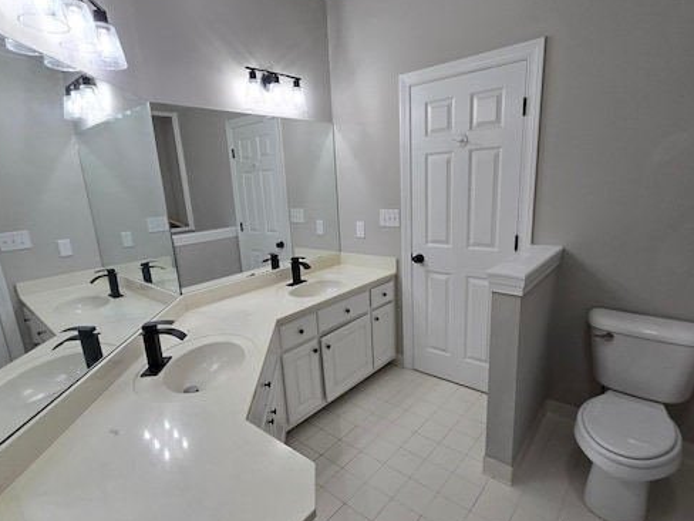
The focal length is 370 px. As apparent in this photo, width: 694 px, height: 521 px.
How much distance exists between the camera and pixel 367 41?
2479mm

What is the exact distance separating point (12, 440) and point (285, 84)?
87.4 inches

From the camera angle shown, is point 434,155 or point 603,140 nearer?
point 603,140

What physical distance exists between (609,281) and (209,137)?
2254mm

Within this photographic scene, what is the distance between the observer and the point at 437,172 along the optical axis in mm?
2326

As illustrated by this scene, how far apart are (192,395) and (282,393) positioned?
0.78 metres

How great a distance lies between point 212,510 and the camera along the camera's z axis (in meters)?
0.74

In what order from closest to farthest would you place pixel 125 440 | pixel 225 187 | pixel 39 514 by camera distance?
pixel 39 514, pixel 125 440, pixel 225 187

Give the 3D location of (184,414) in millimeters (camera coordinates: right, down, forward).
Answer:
(-476, 456, 1067)

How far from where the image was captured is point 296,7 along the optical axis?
243 cm

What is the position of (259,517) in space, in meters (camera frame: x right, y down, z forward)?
(-0.17, 0.52, 0.72)

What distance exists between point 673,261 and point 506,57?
4.25 feet

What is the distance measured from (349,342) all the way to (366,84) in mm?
1727

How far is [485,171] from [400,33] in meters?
1.01

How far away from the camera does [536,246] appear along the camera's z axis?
2.01 meters

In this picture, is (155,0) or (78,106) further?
(155,0)

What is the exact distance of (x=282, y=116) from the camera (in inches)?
95.3

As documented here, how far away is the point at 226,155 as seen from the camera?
2.19 metres

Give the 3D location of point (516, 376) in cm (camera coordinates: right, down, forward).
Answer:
(76, 52, 160)

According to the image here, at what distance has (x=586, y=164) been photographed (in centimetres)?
183

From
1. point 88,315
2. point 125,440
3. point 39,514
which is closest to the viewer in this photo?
point 39,514

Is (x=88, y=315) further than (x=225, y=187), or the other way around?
(x=225, y=187)

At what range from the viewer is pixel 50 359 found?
1.06m
